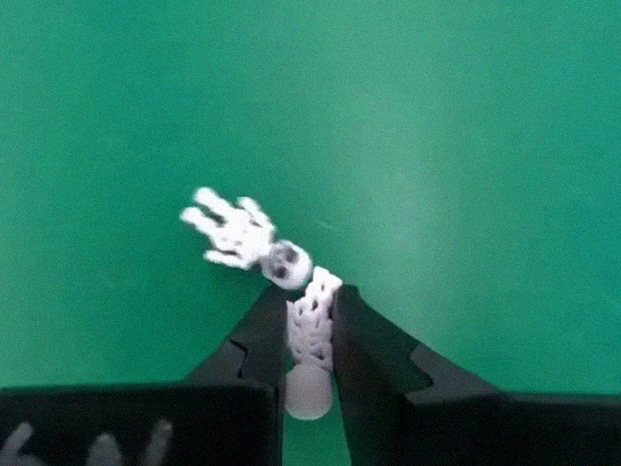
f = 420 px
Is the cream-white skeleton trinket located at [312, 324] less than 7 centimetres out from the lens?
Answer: no
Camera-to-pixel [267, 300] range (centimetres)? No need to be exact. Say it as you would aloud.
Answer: ten centimetres
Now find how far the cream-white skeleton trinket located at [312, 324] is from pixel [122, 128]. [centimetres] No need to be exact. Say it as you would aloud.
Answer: seven centimetres
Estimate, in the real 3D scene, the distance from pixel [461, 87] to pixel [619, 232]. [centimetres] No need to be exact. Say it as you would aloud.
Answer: six centimetres
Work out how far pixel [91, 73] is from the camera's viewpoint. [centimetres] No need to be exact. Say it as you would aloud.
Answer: eleven centimetres
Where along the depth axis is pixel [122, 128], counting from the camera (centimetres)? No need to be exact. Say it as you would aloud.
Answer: eleven centimetres
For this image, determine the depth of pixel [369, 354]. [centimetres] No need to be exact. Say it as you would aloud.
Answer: eight centimetres
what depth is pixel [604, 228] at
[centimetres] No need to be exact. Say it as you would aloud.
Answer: eleven centimetres
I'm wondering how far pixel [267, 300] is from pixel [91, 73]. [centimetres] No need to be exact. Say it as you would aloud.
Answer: eight centimetres
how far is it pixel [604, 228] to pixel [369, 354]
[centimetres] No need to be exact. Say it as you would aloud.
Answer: eight centimetres
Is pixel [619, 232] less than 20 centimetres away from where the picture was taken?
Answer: yes
